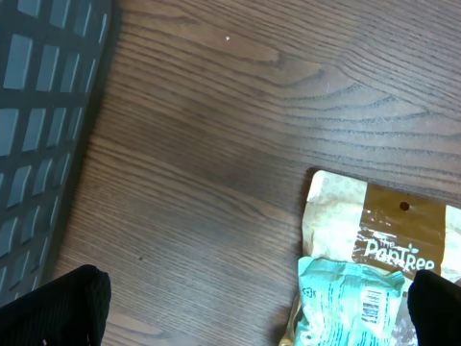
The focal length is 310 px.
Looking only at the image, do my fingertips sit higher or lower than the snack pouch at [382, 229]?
The fingertips are lower in the image.

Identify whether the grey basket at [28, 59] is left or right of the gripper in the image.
From what I can see, left.

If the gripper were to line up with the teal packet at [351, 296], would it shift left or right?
Right!

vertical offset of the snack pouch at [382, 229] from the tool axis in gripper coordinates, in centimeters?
Move the gripper 7.3 cm down.

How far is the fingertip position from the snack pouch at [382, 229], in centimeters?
I estimate 17.9 cm.

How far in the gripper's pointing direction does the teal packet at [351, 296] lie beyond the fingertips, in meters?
It's 0.101 m.

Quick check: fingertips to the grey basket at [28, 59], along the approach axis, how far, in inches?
Looks like 3.6 in.

